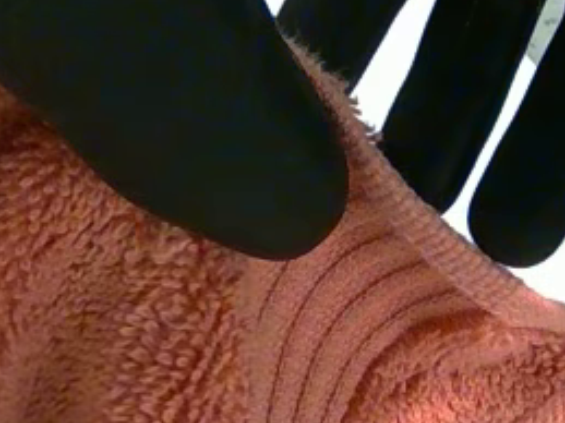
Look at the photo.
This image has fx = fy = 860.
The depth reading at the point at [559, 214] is 13 cm.
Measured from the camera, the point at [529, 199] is 12 cm away.
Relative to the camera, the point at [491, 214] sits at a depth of 13 cm.
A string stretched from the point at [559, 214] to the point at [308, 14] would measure 5 cm.
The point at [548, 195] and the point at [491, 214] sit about 1 cm from each other.
